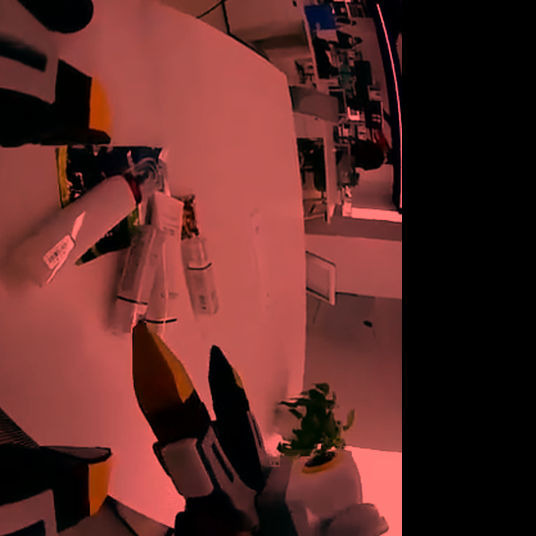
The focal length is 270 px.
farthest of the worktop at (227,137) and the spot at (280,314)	The spot at (280,314).
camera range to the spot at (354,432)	200.5 cm.
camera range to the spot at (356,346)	293.3 cm.
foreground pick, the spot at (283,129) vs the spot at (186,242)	The spot at (186,242).
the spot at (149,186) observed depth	29.5 cm.
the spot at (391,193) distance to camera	522.2 cm.
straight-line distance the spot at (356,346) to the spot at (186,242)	337.5 cm.
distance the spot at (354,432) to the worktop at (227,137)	280.4 cm.
